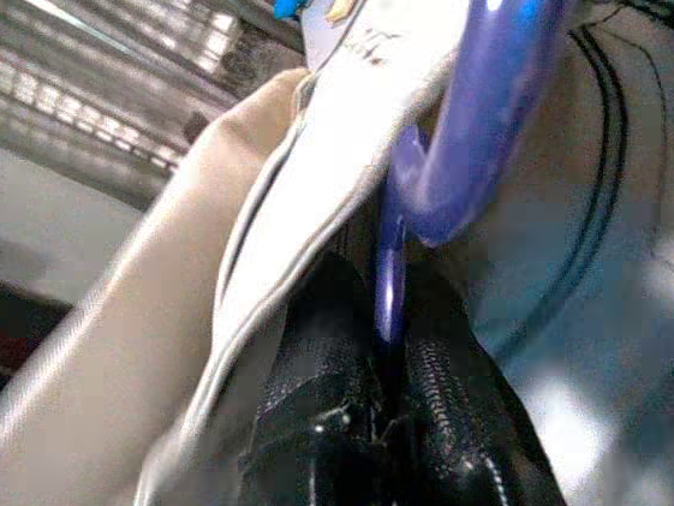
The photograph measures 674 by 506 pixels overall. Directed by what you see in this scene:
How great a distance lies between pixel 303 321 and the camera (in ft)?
0.224

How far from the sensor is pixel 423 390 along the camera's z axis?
0.205 feet

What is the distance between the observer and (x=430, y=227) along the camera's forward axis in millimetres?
60

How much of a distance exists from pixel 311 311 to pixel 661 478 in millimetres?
102

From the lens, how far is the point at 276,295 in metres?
0.072

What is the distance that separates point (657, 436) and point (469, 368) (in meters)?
0.086

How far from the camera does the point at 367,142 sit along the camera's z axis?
0.067m

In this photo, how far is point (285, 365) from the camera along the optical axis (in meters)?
0.065

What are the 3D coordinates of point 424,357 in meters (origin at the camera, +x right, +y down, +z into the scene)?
(0.012, 0.014, 0.065)

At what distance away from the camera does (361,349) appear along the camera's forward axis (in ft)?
0.212

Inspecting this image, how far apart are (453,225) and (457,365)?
0.019 metres

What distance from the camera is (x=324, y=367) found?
0.204 ft

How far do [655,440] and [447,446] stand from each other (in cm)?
9.1

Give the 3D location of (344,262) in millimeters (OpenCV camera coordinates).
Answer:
(1, 2, 77)

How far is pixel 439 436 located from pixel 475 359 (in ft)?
0.040

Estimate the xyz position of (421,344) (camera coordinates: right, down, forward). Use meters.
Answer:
(0.011, 0.012, 0.067)

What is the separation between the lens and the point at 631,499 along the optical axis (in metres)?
0.118
